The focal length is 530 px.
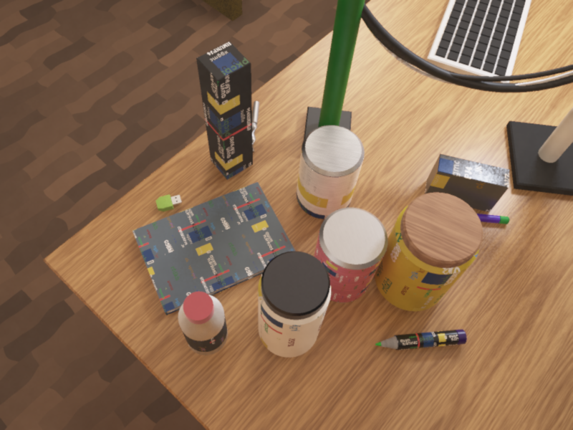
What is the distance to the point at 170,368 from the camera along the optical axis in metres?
0.59

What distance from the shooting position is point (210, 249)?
0.65m

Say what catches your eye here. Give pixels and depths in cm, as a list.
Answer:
- box [468,181]: 66.3 cm
- jar [428,251]: 51.9 cm
- marker [425,340]: 60.3 cm

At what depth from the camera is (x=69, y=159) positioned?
1690 millimetres

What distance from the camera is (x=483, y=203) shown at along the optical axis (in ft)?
2.28

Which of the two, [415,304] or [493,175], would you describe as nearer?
[415,304]

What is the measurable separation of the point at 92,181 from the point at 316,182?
1221mm

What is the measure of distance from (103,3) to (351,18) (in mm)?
1784

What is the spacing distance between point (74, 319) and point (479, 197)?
116.5 centimetres

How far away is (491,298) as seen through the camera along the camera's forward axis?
64.9 centimetres

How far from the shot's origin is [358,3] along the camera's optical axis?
54.5cm

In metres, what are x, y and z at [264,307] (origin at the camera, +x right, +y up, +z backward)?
(-0.021, -0.088, -0.496)

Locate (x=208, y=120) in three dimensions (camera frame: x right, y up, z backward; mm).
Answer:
(-96, 116, -643)

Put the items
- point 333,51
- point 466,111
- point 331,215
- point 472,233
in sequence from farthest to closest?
point 466,111 → point 333,51 → point 331,215 → point 472,233

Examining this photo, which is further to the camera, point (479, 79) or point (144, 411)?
point (144, 411)

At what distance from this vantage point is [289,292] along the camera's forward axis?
0.48 m

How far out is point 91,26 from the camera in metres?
1.98

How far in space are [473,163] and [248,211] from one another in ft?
0.96
